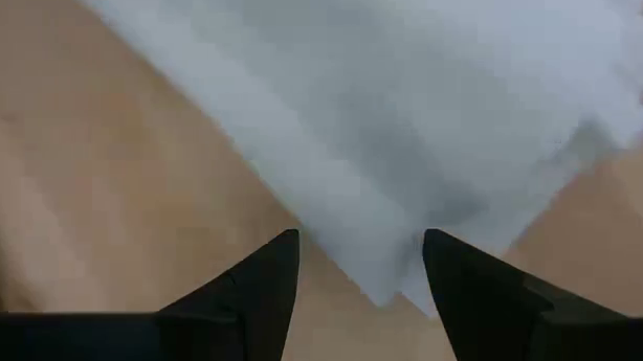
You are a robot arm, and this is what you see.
Q1. Tell me how far into the scene point 146,190 sits, measured from the camera. [millimeters] Reply in plain English.
A1. Point 146,190 is at a depth of 116 mm.

Q2. Tell me how far into the scene point 462,134 sits, measured from the camera. [millimeters] Reply in plain English.
A2. Point 462,134 is at a depth of 112 mm.

Q3. Tell me how far into the scene point 122,24 sits, measured from the camera. [millimeters] Reply in plain English.
A3. Point 122,24 is at a depth of 114 mm.

